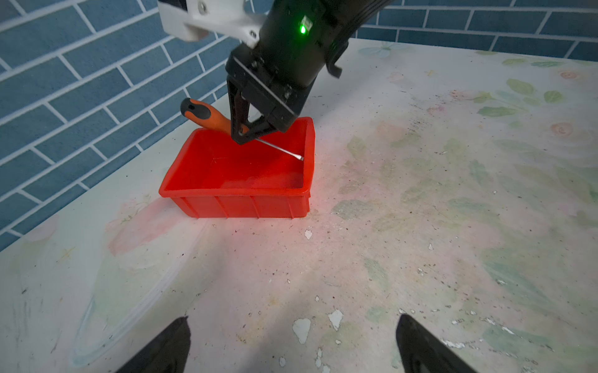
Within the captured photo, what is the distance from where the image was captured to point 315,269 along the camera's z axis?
240 mm

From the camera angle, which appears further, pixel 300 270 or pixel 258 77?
pixel 300 270

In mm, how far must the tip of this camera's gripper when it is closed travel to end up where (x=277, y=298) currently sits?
147

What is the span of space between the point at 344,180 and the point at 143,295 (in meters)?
0.30

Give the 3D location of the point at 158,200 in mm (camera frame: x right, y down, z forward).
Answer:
(-227, 9, 350)

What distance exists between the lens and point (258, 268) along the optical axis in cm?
25.2

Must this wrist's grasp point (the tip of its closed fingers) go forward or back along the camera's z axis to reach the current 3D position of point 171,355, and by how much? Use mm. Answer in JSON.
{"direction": "back", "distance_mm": 19}

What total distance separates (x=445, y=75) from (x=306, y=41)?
0.41 metres

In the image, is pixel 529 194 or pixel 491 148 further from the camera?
pixel 491 148

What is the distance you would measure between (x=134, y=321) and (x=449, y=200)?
0.40 m

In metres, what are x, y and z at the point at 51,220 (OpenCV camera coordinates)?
(-0.428, 0.042, 0.367)

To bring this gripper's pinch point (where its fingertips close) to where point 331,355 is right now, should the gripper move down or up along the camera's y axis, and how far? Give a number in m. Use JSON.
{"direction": "down", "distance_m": 0.089}

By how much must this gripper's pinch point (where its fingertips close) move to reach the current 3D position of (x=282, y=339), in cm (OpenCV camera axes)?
(-1.1, 8.4, 11.3)

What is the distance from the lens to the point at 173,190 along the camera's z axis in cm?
27.0

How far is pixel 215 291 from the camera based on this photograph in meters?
0.24

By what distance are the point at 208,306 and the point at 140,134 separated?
0.40 meters

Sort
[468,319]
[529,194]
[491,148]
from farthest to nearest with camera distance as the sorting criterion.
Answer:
[491,148], [529,194], [468,319]

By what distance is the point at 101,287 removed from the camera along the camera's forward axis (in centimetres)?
27.5

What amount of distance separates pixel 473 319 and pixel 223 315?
24.6 cm

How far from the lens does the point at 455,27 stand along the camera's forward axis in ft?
1.63

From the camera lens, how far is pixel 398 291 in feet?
0.70

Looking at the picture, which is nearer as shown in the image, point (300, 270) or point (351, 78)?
point (300, 270)

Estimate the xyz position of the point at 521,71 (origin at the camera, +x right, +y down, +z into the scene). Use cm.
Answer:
(41.8, -21.1, 38.3)

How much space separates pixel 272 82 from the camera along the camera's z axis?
16.9 cm

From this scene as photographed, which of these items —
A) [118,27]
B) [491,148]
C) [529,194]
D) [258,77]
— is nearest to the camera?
[258,77]

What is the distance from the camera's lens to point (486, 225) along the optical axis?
9.31 inches

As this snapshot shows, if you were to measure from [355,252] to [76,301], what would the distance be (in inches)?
14.17
